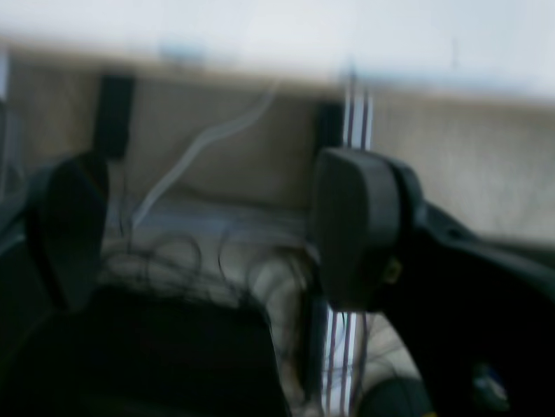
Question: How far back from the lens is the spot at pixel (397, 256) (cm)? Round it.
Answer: 8

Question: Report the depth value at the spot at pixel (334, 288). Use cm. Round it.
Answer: 9

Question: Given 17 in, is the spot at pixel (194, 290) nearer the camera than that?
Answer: no

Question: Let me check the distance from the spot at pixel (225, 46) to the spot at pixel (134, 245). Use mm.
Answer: 827

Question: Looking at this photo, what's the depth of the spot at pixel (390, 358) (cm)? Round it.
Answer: 90

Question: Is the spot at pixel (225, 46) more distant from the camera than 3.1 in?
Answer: yes

